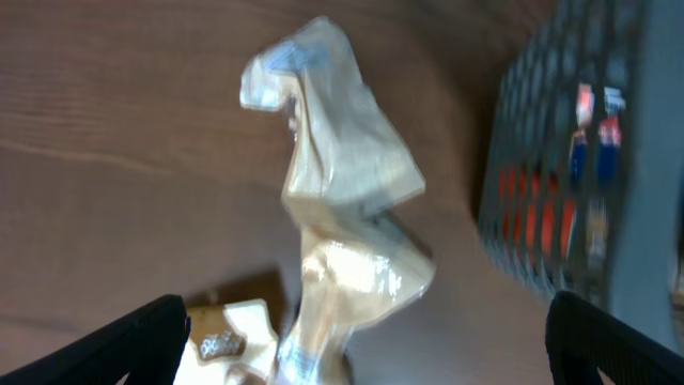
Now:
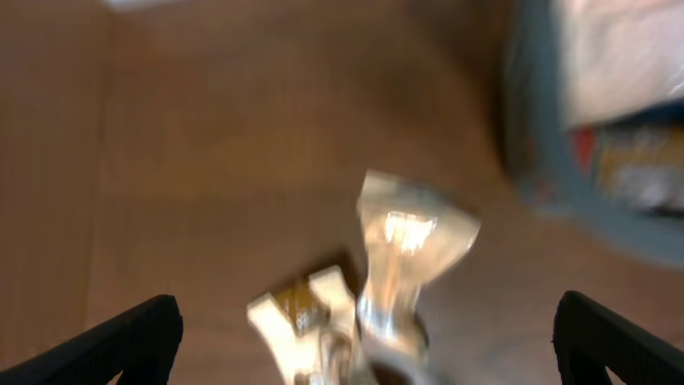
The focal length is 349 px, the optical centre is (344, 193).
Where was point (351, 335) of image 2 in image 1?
[266, 377]
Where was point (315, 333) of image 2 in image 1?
[223, 366]
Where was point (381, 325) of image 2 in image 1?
[304, 376]
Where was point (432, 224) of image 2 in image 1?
[382, 265]
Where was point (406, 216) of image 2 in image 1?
[354, 250]
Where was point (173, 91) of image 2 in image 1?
[77, 18]
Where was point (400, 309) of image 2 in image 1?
[328, 356]
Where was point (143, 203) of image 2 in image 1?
[11, 162]
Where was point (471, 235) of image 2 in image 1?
[424, 282]
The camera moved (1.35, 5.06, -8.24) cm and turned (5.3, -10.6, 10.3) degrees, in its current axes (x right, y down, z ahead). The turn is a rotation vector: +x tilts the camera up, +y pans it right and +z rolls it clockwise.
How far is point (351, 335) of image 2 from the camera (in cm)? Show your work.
Same point in image 1: (266, 377)
Lens distortion: small
With the camera's turn undone = (266, 377) rotated by (-5.3, 10.6, -10.3) degrees = (367, 423)
Shift in y = 423 - 335 = 88 px
Pixels from centre = 423 - 193 = 230 px
Depth = (focal length × move down - pixels from centre × move ahead) / shift = (349 × 5.06 - 230 × (-8.24)) / 88 = (1765.94 - (-1895.2)) / 88 = 3661.14 / 88 = 41.6 cm
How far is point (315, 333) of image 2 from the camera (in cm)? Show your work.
Same point in image 1: (223, 366)
Lens distortion: small
With the camera's turn undone = (223, 366) rotated by (-5.3, 10.6, -10.3) degrees = (323, 414)
Shift in y = 414 - 333 = 81 px
Pixels from centre = 414 - 193 = 221 px
Depth = (focal length × move down - pixels from centre × move ahead) / shift = (349 × 5.06 - 221 × (-8.24)) / 81 = (1765.94 - (-1821.04)) / 81 = 3586.98 / 81 = 44.3 cm
